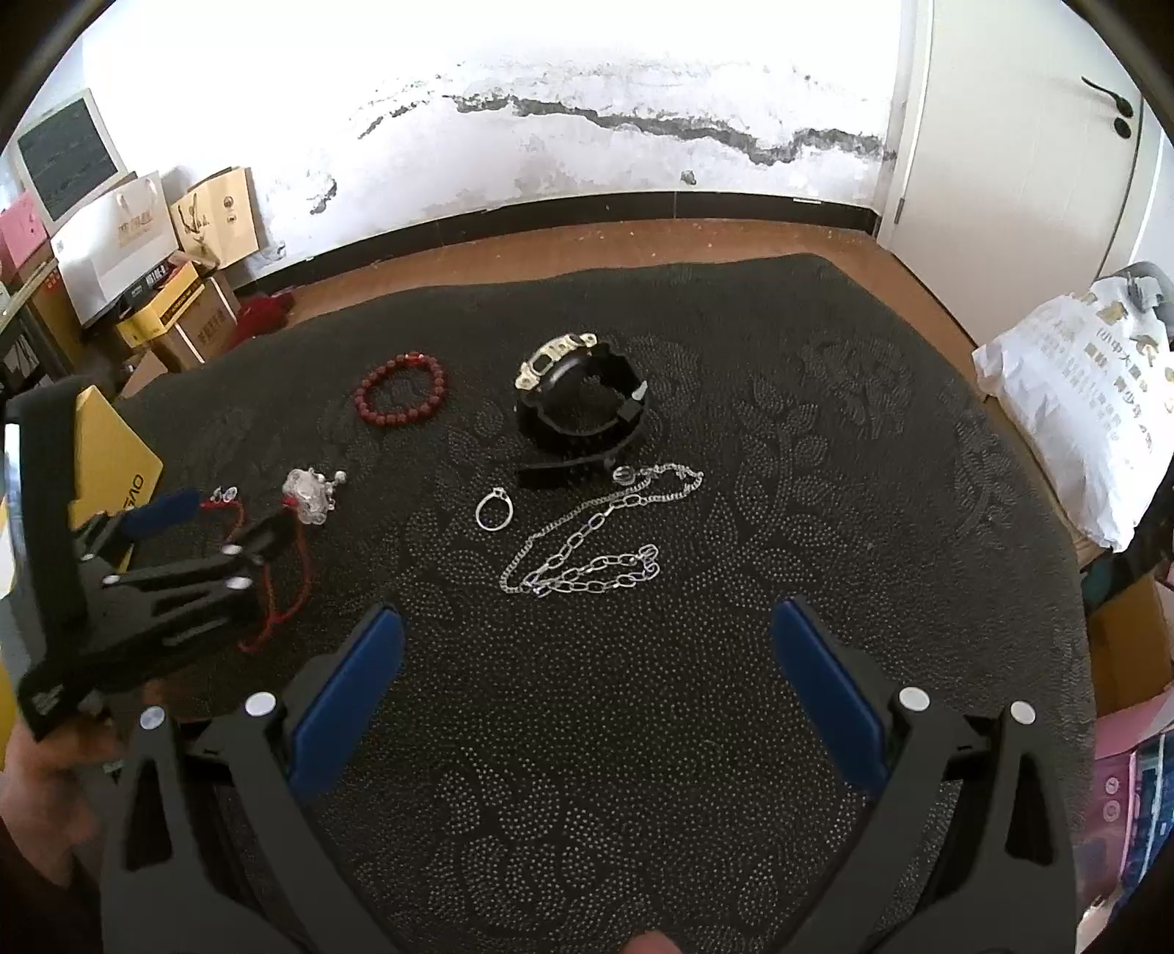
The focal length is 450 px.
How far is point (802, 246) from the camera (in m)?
1.23
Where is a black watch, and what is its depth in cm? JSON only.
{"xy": [548, 379], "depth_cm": 21.4}
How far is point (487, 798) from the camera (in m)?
0.14
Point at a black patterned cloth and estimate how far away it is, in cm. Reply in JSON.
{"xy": [572, 773], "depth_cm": 14.9}
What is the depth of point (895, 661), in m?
0.16
